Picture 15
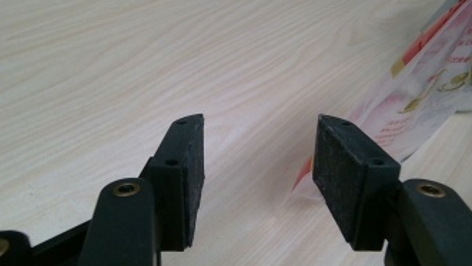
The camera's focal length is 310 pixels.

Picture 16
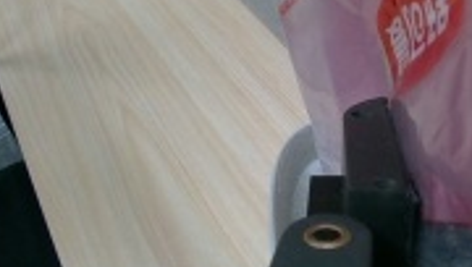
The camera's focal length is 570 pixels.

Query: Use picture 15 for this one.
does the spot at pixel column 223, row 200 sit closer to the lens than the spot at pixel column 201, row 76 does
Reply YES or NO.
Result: YES
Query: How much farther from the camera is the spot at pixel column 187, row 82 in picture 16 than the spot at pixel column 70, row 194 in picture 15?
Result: 189mm
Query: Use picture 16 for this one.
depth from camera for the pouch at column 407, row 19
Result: 79mm
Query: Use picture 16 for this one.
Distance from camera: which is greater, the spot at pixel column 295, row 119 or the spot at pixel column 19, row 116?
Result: the spot at pixel column 19, row 116
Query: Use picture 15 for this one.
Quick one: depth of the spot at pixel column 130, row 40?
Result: 293mm
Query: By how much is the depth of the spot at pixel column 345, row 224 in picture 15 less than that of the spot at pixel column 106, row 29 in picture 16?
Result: 372mm
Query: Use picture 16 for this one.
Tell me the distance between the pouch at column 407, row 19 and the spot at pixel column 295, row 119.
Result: 254mm
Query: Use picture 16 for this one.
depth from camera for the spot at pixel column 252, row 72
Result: 371mm
